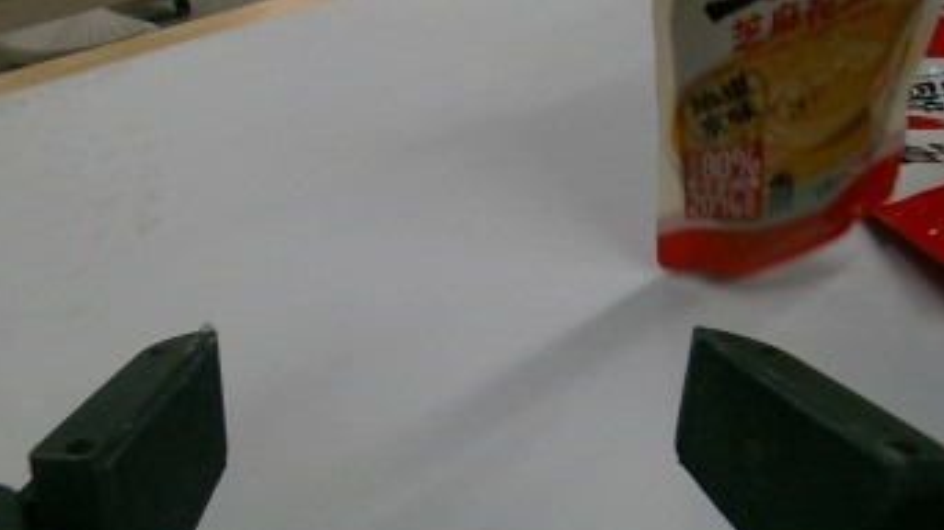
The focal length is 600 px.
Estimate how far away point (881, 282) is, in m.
0.224
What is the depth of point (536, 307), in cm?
22.6
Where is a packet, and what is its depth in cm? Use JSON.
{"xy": [788, 70], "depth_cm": 17.7}
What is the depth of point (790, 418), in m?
0.074
